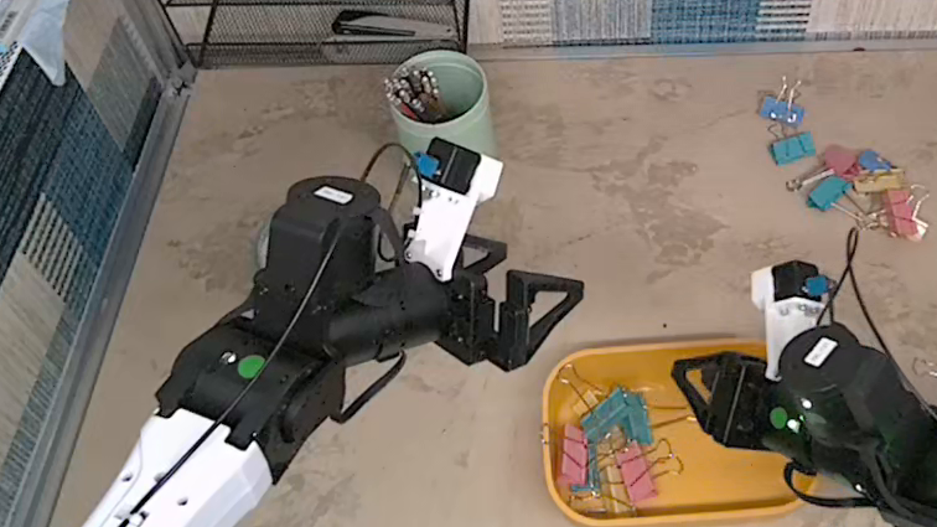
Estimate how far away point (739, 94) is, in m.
1.184
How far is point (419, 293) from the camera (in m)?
0.638
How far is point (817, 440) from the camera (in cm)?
63.8
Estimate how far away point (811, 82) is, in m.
1.199
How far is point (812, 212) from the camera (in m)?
1.064
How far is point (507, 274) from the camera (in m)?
0.639
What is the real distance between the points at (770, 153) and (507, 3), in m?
0.384
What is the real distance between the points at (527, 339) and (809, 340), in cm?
19.4
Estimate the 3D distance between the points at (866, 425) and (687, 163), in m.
0.537
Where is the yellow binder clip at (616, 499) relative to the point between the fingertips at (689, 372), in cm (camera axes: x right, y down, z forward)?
-6.2, 12.4, 4.1
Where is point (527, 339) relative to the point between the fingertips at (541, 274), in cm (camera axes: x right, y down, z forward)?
-0.6, 3.5, -7.3
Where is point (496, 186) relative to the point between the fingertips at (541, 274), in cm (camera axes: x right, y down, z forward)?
-2.8, -7.2, -6.9
